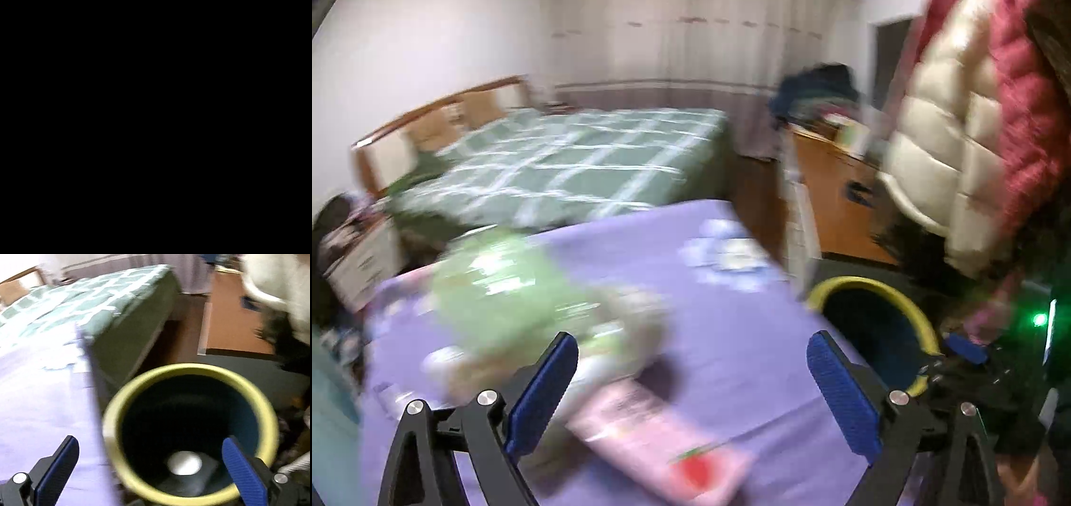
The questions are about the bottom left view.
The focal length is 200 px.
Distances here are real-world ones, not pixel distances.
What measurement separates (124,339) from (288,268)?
2.888 ft

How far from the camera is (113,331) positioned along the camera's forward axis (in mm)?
907

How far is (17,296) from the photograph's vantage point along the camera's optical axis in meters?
1.890

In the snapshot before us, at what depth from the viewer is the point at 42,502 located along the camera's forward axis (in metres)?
0.058

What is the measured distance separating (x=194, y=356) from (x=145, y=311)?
0.582m

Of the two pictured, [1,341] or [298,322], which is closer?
[298,322]

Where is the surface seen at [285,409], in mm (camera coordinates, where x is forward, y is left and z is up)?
(602, -489, -105)

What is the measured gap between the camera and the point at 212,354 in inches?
22.87

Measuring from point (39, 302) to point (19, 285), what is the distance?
0.786 m

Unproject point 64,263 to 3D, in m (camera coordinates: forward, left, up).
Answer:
(2.719, 1.581, 2.075)

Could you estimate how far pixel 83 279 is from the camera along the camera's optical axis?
2102 millimetres

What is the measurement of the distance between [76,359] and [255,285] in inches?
13.66

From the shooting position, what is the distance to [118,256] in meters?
2.526

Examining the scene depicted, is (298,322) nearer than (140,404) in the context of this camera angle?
Yes

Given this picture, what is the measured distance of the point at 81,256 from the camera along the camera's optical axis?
2606mm

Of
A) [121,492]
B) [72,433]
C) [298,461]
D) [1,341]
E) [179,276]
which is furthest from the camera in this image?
[179,276]

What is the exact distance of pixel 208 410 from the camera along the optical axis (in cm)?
35.0

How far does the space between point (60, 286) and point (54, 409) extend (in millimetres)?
3196

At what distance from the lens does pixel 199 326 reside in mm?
1947

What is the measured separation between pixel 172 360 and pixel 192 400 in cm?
124.1

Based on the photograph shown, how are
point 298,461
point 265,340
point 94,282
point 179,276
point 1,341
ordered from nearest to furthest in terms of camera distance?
point 298,461 → point 265,340 → point 1,341 → point 94,282 → point 179,276

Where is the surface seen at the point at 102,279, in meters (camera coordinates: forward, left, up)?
(1.770, 0.540, 1.039)

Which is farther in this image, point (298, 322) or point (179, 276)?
point (179, 276)
